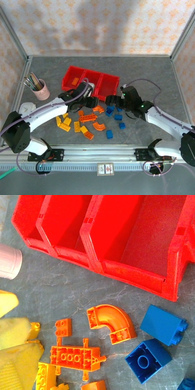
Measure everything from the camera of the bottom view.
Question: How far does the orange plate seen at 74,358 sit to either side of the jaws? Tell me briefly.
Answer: Maybe 7.2 centimeters to the left.

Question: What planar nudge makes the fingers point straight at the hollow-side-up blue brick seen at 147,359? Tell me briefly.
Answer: Translate 2.9 centimeters to the right and 6.6 centimeters down.

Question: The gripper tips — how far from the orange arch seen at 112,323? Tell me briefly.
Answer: It's 14.0 centimeters.

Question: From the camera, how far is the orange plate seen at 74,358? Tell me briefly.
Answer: The orange plate seen at 74,358 sits about 24.9 centimeters away.

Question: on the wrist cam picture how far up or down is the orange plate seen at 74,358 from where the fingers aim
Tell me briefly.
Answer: Just 13.1 centimeters down.

